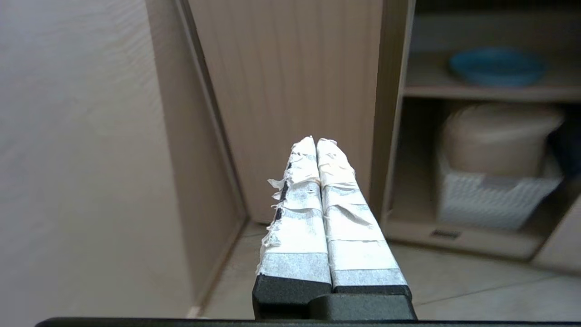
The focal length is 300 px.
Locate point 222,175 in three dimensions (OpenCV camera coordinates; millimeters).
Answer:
(-206, 24, 866)

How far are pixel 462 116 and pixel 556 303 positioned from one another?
540 mm

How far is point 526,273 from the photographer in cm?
82.1

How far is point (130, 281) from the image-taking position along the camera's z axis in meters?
0.555

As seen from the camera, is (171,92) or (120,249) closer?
(120,249)

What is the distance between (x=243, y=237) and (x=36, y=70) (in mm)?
758

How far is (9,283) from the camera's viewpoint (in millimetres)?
362

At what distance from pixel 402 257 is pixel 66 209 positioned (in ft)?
2.766

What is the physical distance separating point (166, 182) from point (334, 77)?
41.5 centimetres

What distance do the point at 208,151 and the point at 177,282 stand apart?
1.079ft

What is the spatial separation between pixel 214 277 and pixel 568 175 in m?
1.006

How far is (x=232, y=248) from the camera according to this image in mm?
965

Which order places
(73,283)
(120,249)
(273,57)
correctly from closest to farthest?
(73,283)
(120,249)
(273,57)

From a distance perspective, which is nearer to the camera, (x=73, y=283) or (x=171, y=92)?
(x=73, y=283)

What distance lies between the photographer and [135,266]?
56.0 centimetres

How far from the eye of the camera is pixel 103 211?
0.480 m

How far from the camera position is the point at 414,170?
1.053 metres

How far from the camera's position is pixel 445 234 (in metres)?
0.842

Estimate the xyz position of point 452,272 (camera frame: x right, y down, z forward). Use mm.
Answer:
(464, 305, 847)

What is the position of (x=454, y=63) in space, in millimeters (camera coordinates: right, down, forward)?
(406, -260, 736)

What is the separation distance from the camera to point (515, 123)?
705 millimetres

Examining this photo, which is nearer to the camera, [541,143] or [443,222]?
[541,143]

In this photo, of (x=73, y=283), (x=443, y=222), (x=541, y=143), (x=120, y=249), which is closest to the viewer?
(x=73, y=283)
